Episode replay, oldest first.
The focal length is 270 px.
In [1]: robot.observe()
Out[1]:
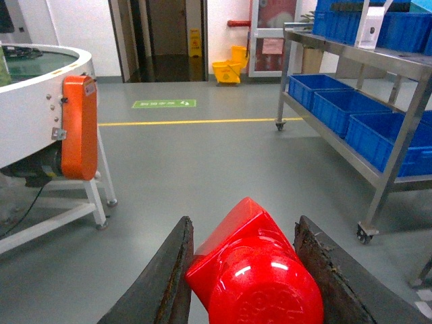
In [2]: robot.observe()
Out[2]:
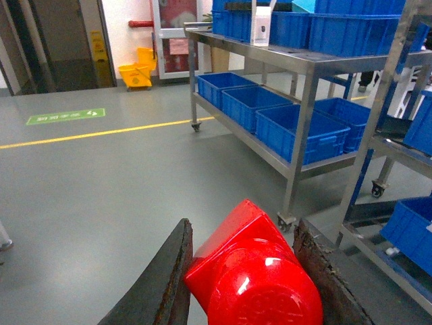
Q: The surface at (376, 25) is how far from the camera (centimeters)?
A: around 113.8 centimetres
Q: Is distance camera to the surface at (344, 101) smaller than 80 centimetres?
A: nope
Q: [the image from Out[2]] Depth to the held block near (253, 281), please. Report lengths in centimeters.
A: around 6.6 centimetres
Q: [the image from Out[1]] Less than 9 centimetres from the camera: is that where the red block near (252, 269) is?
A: yep
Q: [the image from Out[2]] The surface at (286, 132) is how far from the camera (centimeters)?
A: around 136.3 centimetres
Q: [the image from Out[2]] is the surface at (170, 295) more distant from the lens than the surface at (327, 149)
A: nope
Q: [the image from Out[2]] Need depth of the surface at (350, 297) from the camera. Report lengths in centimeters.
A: around 6.4 centimetres
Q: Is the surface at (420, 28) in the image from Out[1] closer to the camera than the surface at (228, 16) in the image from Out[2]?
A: yep
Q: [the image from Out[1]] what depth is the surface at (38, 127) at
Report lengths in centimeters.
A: around 101.6 centimetres
